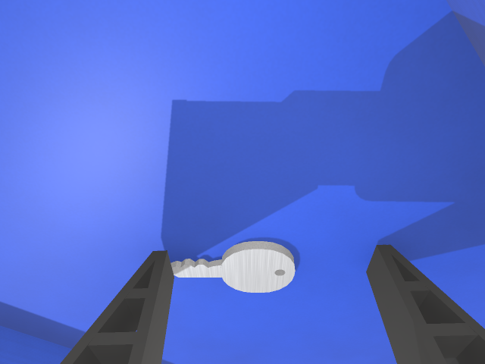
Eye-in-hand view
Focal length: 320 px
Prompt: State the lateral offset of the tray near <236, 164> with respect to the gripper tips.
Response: 12 millimeters to the left

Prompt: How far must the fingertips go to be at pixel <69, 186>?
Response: Approx. 72 millimeters

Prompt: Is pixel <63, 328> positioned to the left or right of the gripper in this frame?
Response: Left

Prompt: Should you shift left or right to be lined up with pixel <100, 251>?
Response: Left

